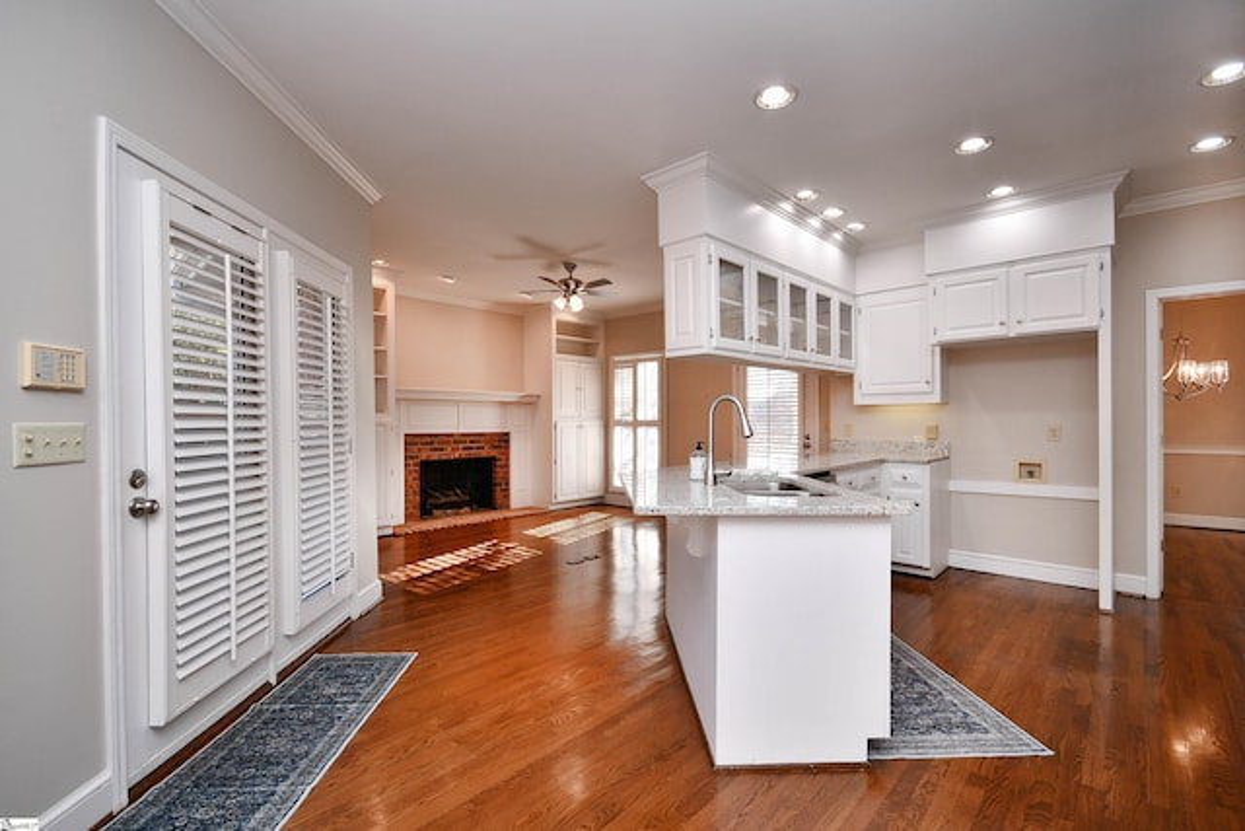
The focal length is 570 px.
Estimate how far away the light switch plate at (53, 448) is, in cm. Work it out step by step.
Opposite edges: (12, 445), (85, 445)
True size ≈ 19.7 cm
Size in the image = 85 - 12 = 73 px
Distance = focal length × true size / size in the image = 570 × 19.7 / 73 = 153.8 cm
